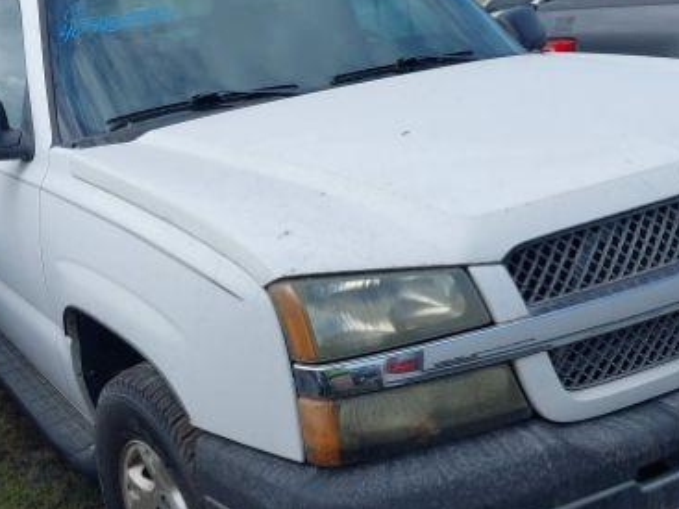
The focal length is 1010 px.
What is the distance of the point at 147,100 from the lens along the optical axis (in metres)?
3.08

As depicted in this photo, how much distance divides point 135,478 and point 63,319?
0.56 m

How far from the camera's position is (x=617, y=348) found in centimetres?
217

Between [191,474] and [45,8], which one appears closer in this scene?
[191,474]

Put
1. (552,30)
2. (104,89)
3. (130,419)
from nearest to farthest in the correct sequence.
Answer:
(130,419) < (104,89) < (552,30)

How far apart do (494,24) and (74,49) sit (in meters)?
1.60

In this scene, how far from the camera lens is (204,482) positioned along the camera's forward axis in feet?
7.10

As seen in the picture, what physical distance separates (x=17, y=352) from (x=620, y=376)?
105 inches

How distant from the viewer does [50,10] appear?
3.31m

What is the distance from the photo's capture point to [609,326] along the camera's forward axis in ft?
6.96

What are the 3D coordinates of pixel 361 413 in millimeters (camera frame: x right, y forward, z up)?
(43, 1966, -306)

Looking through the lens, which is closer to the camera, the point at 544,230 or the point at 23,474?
the point at 544,230

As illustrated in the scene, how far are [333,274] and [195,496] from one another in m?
0.66

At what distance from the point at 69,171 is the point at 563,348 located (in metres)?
1.53

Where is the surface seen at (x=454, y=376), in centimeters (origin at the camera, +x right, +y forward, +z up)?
(23, 200, -24)

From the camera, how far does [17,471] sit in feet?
13.5

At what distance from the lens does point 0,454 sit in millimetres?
4301

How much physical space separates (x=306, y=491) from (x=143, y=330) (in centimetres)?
65

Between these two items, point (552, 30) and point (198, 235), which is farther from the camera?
point (552, 30)

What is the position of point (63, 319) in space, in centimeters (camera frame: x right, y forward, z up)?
(-81, 299, -19)

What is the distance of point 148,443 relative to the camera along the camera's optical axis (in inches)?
97.6

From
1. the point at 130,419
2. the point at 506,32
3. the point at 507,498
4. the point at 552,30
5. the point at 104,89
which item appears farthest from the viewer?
the point at 552,30

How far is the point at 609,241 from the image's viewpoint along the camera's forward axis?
215 cm
